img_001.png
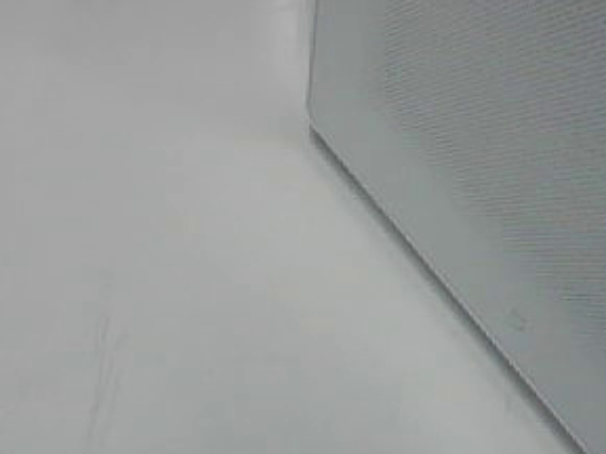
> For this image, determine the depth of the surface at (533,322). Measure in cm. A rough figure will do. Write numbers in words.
Thirty-six centimetres.
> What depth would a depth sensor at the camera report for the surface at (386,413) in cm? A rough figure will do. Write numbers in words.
Thirty-seven centimetres.
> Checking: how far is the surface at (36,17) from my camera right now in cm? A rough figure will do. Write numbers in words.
Fifty-three centimetres.
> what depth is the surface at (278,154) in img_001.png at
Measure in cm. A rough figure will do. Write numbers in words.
Forty-seven centimetres.
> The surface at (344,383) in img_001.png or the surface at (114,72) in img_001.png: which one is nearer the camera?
The surface at (344,383) in img_001.png.
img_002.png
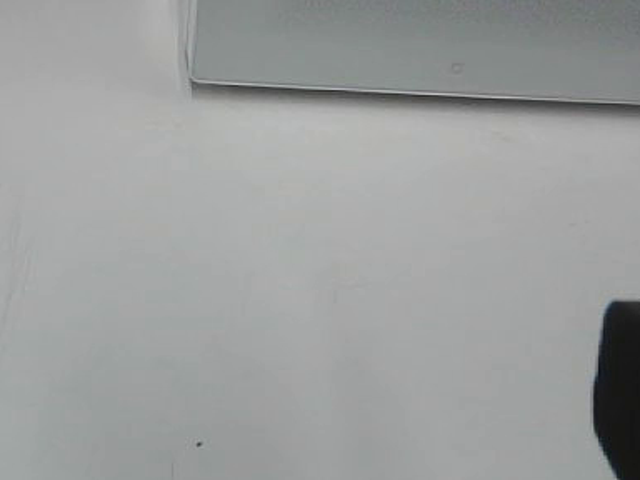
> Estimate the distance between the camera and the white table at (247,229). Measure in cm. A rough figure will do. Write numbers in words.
Forty centimetres.
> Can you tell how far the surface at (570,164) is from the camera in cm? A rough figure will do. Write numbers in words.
Forty-six centimetres.
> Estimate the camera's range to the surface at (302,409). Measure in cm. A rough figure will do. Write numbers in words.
Thirty-four centimetres.
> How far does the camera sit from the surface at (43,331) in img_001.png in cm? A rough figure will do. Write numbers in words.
Forty centimetres.
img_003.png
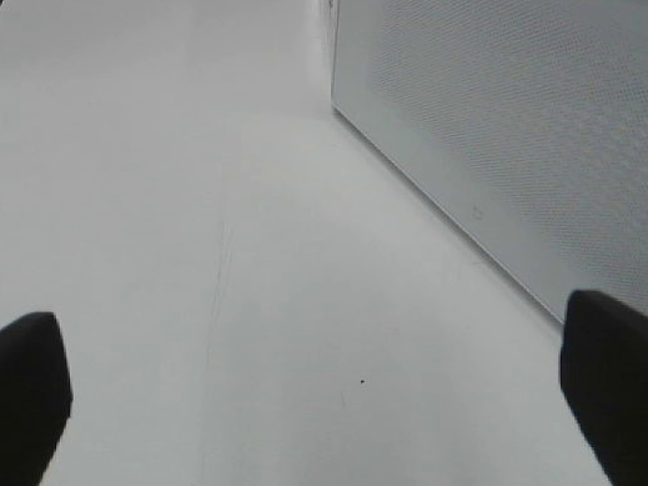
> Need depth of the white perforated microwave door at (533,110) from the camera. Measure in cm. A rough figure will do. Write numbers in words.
Thirty-three centimetres.
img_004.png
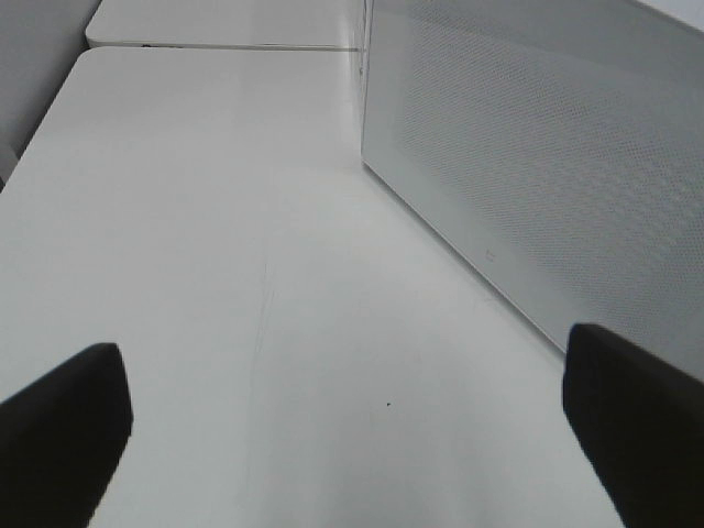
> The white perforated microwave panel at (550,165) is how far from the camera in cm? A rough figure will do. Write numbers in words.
Thirty-three centimetres.
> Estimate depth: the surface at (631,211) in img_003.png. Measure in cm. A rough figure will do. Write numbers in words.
Thirty-one centimetres.
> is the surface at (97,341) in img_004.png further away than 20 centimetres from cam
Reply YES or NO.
YES.
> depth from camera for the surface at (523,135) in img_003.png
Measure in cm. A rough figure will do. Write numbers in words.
Thirty-five centimetres.
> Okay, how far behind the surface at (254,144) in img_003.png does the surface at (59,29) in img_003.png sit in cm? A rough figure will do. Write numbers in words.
Ten centimetres.
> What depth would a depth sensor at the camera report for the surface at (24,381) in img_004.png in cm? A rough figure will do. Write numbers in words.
Thirty-nine centimetres.
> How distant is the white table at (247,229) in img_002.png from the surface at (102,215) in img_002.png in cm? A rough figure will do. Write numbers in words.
Seven centimetres.
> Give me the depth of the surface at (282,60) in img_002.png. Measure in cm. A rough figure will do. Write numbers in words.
Forty-three centimetres.
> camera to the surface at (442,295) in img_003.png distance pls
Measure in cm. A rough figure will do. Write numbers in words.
Forty-two centimetres.
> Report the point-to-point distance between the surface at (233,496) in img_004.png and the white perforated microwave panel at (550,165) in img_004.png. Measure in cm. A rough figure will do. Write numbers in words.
Twenty-eight centimetres.
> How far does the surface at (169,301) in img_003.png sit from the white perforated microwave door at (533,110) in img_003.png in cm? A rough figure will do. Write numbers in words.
Twenty-six centimetres.
